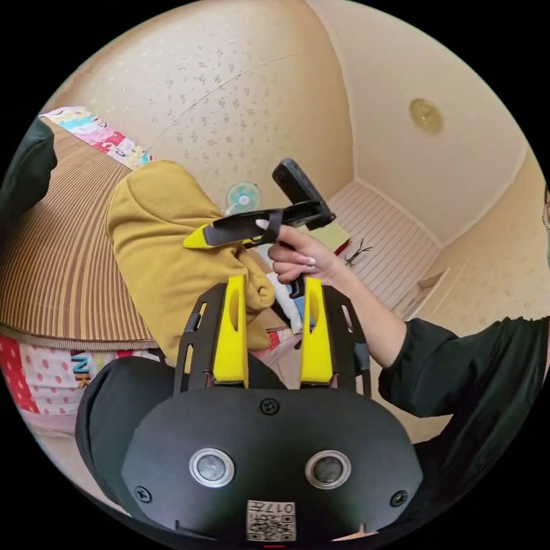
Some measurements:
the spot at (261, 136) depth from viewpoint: 142 cm.
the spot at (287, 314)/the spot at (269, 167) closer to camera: The spot at (287, 314).
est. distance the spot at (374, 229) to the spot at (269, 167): 223 cm.
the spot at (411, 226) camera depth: 248 cm.
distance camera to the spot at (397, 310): 230 cm.
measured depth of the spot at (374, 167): 231 cm.
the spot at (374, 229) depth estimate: 273 cm.
